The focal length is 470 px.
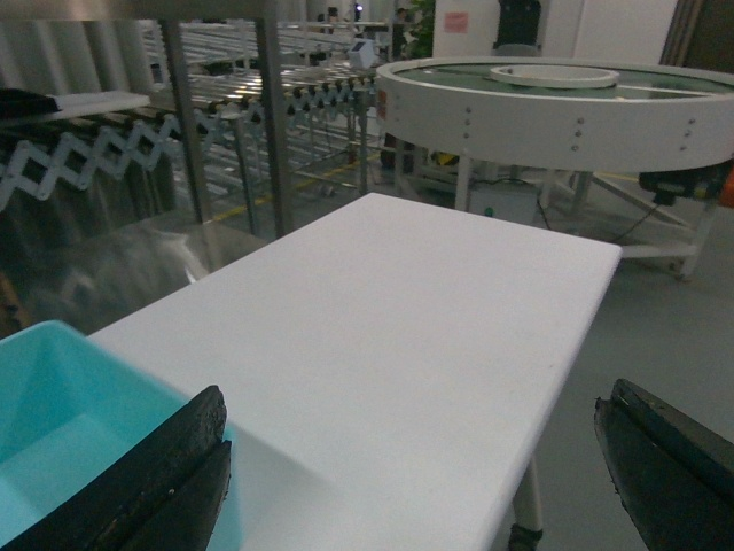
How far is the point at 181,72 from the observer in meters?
1.29

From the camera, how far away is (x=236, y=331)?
559 mm

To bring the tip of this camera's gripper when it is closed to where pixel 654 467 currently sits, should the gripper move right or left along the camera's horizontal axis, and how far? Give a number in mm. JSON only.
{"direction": "right", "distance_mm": 44}

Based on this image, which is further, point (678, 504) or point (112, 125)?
point (112, 125)

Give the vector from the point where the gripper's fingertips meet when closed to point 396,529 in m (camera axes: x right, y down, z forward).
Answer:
(0.005, 0.157, 0.240)

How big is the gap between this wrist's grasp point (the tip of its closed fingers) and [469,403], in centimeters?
37.3

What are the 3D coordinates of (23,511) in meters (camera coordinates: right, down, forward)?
(-0.266, 0.170, 0.349)

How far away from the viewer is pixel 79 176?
137.8 centimetres

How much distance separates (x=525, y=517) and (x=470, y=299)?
560mm

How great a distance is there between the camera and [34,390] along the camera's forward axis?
0.39m

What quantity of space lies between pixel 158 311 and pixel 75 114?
1.25 metres

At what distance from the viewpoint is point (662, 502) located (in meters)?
0.09

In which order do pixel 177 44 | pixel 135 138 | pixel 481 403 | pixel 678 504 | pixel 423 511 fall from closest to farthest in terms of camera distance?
pixel 678 504 → pixel 423 511 → pixel 481 403 → pixel 177 44 → pixel 135 138

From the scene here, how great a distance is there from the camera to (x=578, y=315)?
0.58 m

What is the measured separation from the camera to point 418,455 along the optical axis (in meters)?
0.40

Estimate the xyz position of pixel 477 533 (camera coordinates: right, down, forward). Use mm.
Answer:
(74, 182, 339)

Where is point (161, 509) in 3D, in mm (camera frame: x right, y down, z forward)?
(-35, 36, 75)

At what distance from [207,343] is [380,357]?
202mm

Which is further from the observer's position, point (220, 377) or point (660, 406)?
point (220, 377)

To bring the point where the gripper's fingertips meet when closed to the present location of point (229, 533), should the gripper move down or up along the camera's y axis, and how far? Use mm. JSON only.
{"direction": "down", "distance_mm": 146}

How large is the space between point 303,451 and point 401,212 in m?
0.57

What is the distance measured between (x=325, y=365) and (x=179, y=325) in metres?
0.20

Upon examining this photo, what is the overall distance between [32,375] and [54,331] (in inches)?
1.64

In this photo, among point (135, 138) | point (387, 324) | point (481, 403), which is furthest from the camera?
point (135, 138)

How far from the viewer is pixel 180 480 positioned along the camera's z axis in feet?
0.26

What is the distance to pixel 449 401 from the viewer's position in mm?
455

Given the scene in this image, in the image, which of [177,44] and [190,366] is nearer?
[190,366]
